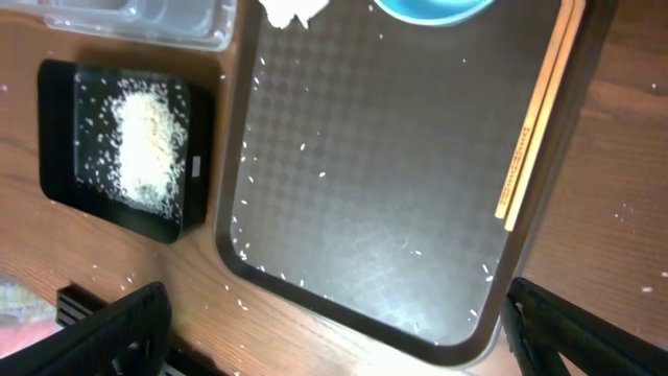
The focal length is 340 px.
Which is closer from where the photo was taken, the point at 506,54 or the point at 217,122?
the point at 506,54

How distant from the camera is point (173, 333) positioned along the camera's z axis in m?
0.457

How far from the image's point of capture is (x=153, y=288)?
0.089m

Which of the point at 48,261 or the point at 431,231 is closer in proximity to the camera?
the point at 431,231

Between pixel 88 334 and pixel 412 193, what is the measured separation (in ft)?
0.871

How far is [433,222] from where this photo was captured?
0.972ft

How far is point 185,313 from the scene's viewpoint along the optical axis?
44.2 centimetres

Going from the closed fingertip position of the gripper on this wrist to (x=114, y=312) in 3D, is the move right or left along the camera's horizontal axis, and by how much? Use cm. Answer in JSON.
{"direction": "left", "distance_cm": 4.7}

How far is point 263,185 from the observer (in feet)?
1.198

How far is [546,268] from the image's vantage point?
26.8 cm

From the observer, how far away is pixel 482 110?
0.270 meters

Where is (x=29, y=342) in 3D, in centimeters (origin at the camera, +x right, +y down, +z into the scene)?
(-77.1, 39.9, 86.1)

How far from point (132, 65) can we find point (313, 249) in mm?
329

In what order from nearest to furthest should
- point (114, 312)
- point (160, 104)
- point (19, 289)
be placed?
point (114, 312) → point (160, 104) → point (19, 289)

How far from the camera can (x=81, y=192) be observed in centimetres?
49.3

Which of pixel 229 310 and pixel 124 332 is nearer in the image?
pixel 124 332

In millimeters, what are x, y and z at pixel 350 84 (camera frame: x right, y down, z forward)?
(18, -94, 312)

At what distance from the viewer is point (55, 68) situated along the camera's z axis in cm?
44.8

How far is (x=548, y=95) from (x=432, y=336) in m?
0.224

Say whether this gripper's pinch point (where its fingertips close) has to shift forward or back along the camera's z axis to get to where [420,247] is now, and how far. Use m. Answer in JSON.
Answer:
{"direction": "forward", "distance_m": 0.209}

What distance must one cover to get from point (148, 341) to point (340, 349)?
305 millimetres

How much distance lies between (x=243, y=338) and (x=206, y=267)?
0.097 meters

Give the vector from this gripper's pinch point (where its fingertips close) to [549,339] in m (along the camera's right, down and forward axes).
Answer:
(0.051, 0.000, -0.018)

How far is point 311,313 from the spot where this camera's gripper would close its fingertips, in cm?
28.7

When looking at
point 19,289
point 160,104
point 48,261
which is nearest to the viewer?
point 160,104

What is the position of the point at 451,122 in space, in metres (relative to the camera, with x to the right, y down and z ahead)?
(0.100, -0.053, 0.281)

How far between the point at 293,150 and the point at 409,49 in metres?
0.144
